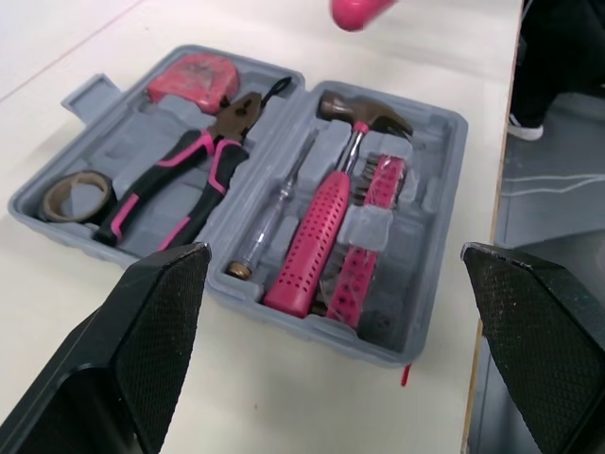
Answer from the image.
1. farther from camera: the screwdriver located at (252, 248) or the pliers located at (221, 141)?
pliers
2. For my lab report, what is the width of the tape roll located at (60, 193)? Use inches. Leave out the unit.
1.7
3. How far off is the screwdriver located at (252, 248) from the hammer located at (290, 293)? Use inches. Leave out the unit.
1.5
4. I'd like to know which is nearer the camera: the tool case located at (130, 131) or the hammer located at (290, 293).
hammer
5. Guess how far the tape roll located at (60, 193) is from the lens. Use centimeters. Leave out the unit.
23.7
